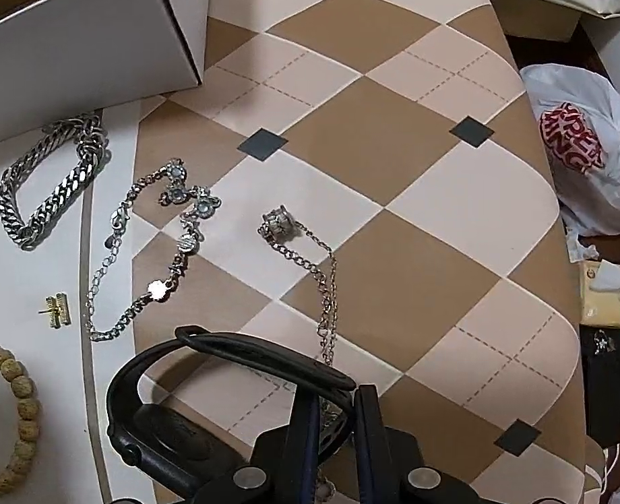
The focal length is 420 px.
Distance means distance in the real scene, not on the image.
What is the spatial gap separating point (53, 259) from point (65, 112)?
67mm

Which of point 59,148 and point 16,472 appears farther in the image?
point 59,148

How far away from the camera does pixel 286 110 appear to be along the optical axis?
164 mm

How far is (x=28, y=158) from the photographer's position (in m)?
0.165

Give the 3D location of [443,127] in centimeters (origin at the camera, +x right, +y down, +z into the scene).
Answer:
(5.4, -5.2, 16.0)

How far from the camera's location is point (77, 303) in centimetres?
15.0

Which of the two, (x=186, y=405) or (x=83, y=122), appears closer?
(x=186, y=405)

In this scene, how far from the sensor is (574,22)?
54.0cm

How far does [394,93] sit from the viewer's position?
0.164 m

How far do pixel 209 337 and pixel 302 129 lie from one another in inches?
3.49

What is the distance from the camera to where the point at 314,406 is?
10.6 centimetres

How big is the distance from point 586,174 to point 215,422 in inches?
21.44

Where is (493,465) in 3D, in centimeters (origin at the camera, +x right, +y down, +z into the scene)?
(6.9, 7.9, 13.0)

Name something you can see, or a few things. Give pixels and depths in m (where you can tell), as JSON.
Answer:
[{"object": "barrel bead", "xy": [277, 224], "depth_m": 0.153}, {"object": "black smartwatch", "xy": [177, 426], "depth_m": 0.123}, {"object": "white plastic bag", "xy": [595, 157], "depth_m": 0.438}, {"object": "thin silver charm bracelet", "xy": [150, 251]}]

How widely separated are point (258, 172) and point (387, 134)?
2.09 inches

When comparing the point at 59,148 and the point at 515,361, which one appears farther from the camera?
the point at 59,148

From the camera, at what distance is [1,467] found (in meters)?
0.134

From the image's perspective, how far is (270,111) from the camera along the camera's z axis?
0.164 m
